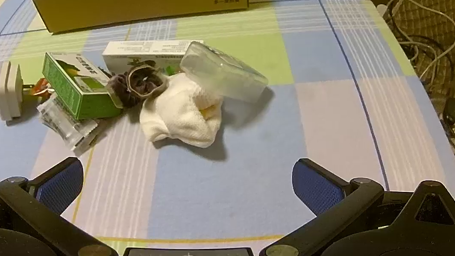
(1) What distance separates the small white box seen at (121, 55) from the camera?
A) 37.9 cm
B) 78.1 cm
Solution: A) 37.9 cm
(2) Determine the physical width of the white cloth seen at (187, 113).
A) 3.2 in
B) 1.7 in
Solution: A) 3.2 in
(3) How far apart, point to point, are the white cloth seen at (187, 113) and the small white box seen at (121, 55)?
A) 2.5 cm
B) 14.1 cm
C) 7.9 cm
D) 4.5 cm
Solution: B) 14.1 cm
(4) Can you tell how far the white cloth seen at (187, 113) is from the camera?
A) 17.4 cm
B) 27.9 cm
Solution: B) 27.9 cm
